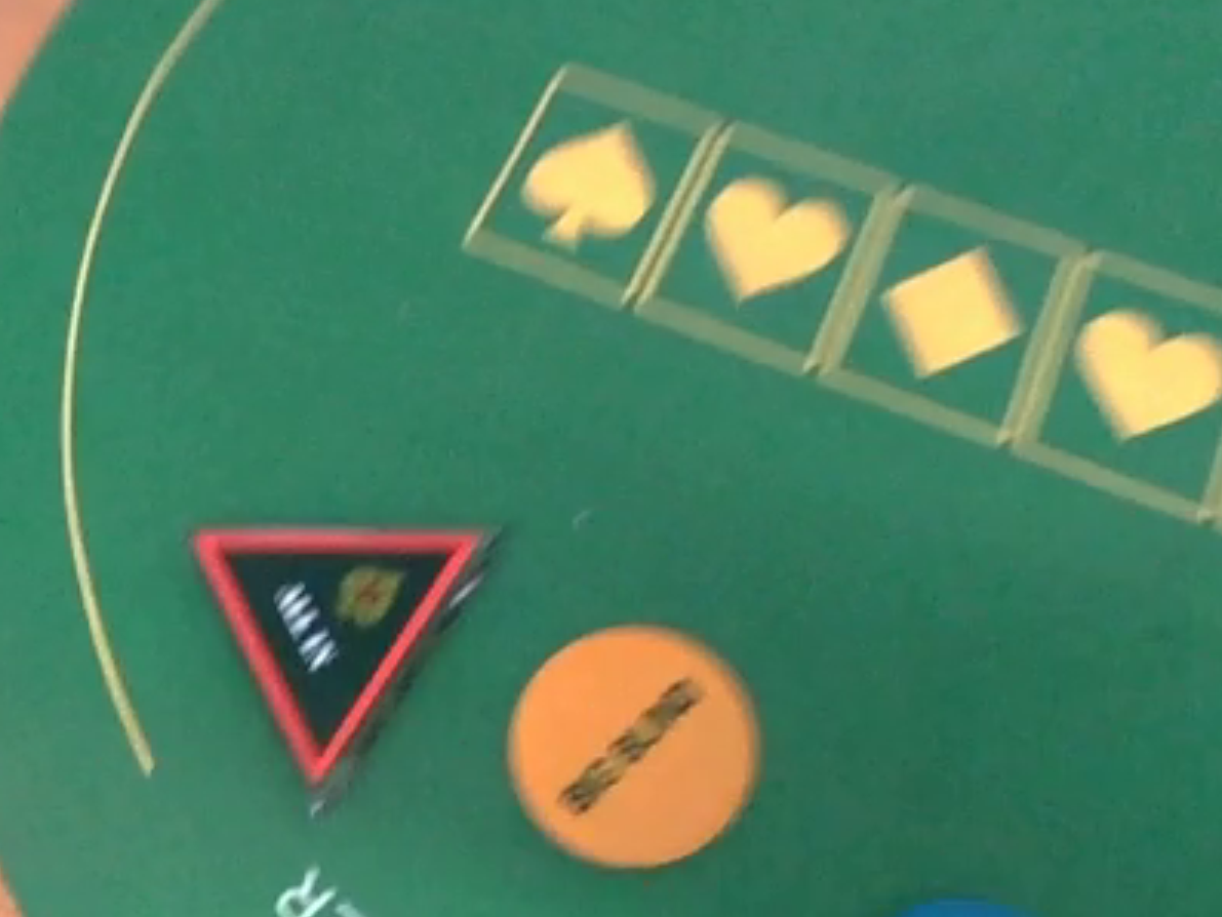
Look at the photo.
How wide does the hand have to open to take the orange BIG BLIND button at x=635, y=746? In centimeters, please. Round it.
5 cm

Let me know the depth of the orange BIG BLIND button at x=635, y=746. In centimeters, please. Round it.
25 cm

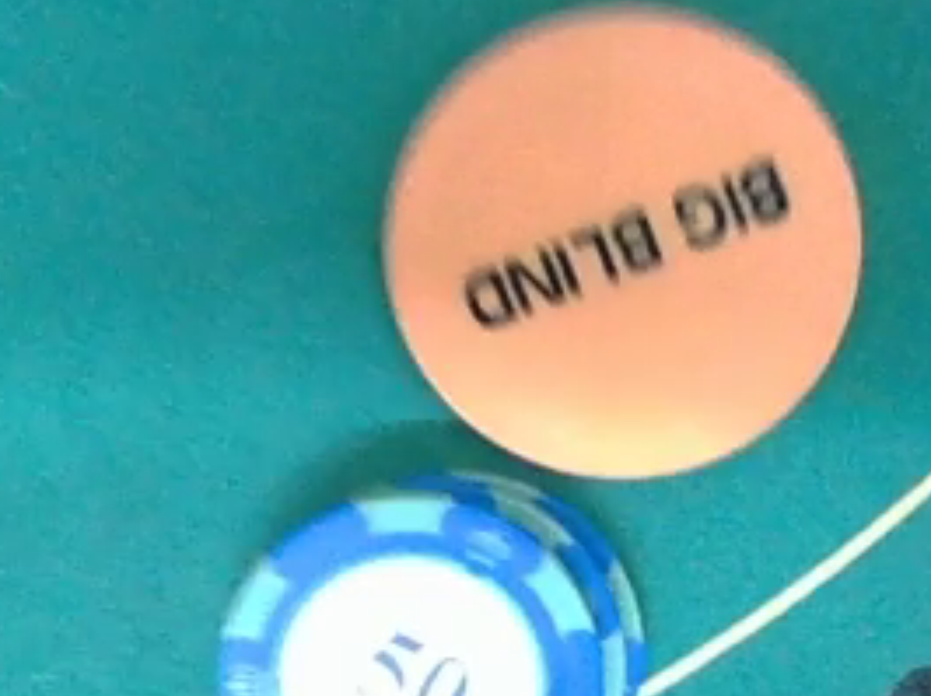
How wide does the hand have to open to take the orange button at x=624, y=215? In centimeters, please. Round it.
5 cm

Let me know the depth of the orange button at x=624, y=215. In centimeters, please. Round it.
14 cm

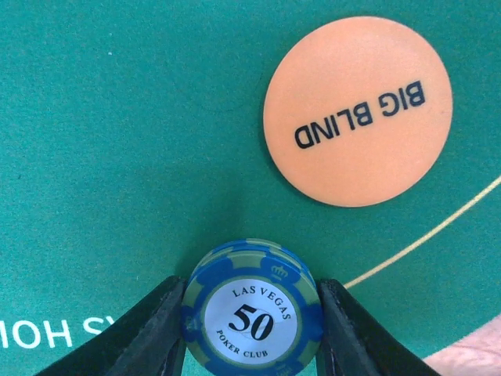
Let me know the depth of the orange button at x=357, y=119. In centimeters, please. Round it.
8 cm

